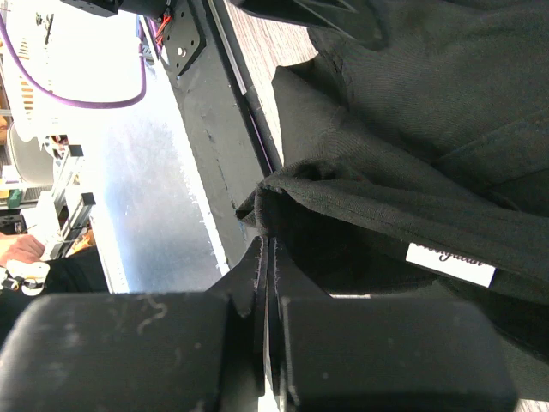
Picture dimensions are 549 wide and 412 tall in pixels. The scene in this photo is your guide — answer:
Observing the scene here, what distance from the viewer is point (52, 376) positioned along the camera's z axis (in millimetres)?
30

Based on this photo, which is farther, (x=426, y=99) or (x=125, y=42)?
(x=125, y=42)

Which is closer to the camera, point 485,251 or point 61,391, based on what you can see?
point 61,391

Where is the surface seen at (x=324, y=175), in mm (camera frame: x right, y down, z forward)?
(24, -15, 163)

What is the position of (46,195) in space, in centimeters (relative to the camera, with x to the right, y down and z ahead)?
(-61.8, -2.8, 89.7)

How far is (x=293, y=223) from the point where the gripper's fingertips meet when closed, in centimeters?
1.8

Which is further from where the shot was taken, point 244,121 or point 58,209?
point 58,209

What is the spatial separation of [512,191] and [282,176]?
0.12m

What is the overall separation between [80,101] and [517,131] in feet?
1.30

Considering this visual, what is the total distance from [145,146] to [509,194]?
18.97 inches

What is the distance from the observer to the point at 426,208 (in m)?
0.12

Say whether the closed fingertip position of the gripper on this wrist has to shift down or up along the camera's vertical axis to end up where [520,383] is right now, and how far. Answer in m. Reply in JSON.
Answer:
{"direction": "down", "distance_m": 0.081}

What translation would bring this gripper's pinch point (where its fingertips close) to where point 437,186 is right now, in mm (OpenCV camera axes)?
(78, -27, 7)

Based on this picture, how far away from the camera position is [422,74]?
0.665ft

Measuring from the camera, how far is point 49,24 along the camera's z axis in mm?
793

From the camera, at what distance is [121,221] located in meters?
0.63

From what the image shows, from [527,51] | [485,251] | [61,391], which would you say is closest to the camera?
[61,391]

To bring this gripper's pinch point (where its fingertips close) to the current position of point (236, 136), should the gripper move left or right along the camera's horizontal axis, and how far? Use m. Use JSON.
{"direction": "left", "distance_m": 0.040}

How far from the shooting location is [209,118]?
15.49 inches

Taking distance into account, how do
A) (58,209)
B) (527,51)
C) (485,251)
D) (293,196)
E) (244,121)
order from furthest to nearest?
(58,209) → (244,121) → (527,51) → (293,196) → (485,251)

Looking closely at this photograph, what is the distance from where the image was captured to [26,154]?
1448mm

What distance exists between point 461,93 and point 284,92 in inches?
4.60

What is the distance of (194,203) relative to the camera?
0.44 meters

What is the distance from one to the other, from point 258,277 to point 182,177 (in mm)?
383

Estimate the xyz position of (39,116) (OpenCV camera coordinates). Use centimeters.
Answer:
(-71.0, -26.9, 100.0)

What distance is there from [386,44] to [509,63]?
73 millimetres

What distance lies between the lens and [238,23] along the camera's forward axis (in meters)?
0.34
